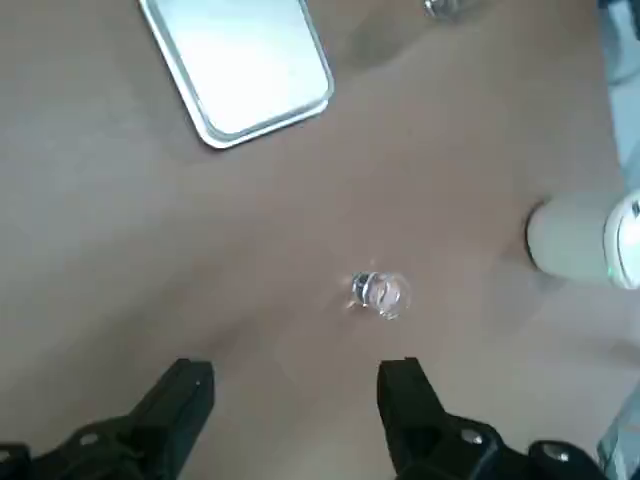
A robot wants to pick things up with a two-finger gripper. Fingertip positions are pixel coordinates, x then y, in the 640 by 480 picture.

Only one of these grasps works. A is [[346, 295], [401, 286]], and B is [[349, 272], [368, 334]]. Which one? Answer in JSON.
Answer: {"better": "A", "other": "slips"}

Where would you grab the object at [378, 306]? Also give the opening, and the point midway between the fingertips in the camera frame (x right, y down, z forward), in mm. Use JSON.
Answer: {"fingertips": [[364, 263], [384, 324]], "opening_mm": 84, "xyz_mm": [64, 62, 476]}

